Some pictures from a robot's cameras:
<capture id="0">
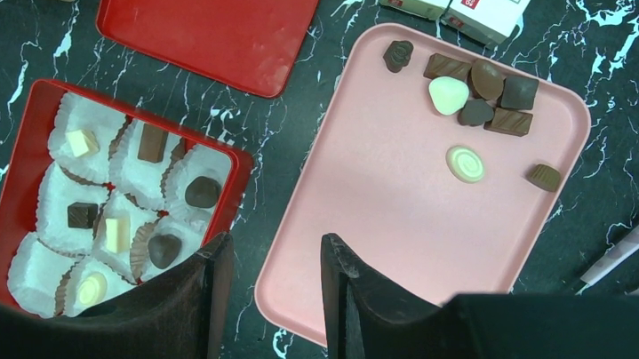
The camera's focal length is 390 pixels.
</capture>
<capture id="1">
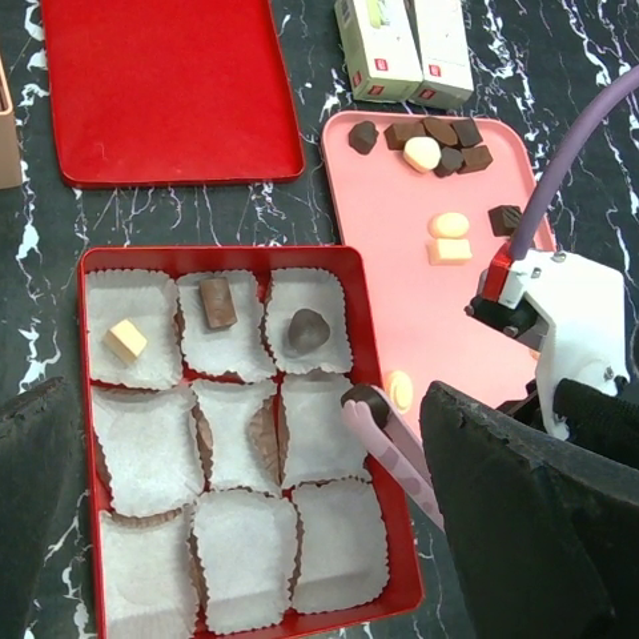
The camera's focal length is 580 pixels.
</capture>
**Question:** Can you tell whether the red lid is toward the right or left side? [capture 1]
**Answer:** Left

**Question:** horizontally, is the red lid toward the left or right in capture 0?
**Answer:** Left

